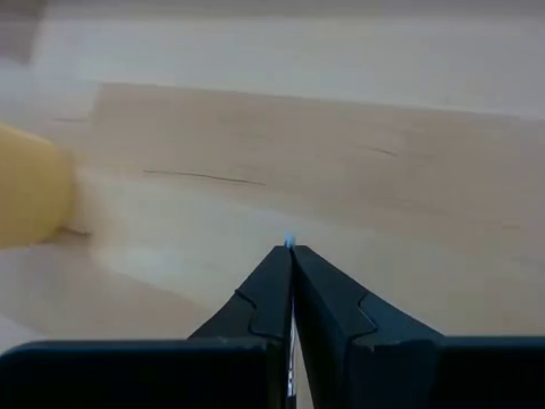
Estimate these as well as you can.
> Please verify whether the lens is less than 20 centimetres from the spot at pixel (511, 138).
Yes.
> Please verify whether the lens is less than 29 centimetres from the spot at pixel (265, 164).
Yes.
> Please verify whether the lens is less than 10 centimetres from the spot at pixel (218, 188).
No.
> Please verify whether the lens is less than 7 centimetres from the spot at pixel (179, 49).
No.
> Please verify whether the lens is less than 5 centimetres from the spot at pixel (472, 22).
No.
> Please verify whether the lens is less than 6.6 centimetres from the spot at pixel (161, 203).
No.
